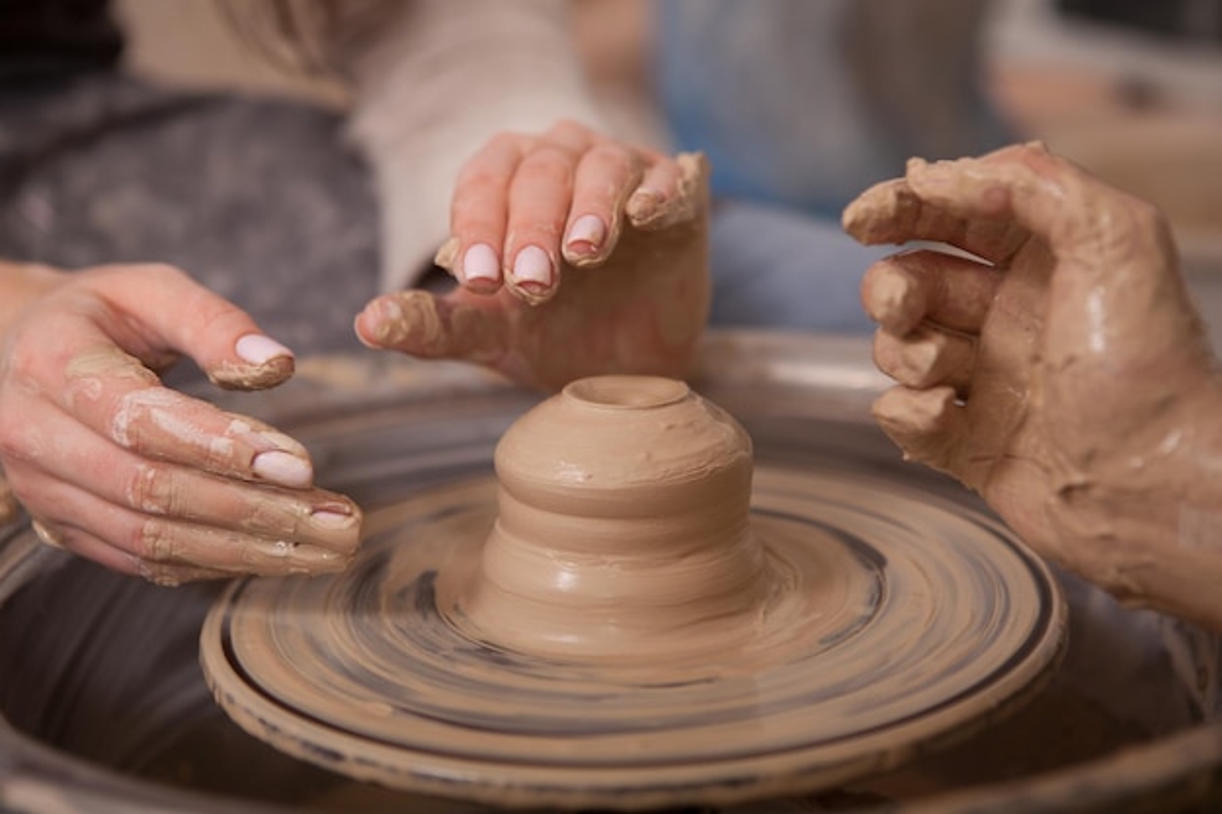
How far should the jaws open to grab the unfinished clay vessel located at (619, 526) in m? Round it.
Answer:
0.10
How long is the potter's wheel, as best you can tell in m? Round it.
Answer:
0.28
